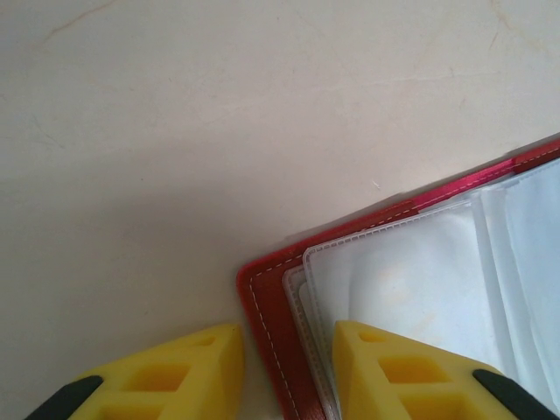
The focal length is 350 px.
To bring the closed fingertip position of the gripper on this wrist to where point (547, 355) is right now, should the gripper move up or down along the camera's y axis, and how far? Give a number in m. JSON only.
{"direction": "down", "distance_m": 0.019}

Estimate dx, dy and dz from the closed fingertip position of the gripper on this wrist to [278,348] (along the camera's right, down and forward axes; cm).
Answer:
(-0.2, 0.4, 0.2)

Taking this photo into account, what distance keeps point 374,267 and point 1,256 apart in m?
0.09

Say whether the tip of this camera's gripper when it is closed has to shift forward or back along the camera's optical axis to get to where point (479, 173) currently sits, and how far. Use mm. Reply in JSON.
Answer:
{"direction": "forward", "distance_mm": 20}

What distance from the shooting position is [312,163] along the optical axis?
0.10m

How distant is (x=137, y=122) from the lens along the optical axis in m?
0.08

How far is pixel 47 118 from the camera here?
76 mm

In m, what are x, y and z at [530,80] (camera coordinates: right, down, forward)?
(0.087, -0.045, 0.119)

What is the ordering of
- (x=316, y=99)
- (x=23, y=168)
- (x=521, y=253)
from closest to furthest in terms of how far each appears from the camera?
(x=23, y=168) → (x=316, y=99) → (x=521, y=253)

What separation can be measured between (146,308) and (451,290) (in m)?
0.09

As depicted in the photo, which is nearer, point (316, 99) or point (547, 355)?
point (316, 99)

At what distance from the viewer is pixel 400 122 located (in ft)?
0.34

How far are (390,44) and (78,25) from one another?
82 millimetres

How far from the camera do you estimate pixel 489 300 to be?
0.12 metres

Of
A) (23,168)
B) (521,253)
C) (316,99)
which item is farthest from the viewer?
(521,253)

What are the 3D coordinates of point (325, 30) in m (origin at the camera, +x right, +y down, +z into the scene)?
(0.013, -0.050, 0.094)

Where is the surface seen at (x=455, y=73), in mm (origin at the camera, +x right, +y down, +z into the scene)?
(56, -43, 109)

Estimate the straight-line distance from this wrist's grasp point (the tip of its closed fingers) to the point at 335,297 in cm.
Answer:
1.8

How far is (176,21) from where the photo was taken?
8.2cm

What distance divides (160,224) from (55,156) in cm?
2.7

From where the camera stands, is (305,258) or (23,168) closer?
(23,168)

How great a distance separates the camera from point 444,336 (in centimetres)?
11.0

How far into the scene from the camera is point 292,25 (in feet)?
0.30

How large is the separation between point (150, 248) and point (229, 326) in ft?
0.09

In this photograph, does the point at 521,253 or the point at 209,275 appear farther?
the point at 521,253

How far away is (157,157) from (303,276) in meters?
0.05

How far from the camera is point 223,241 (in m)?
0.09
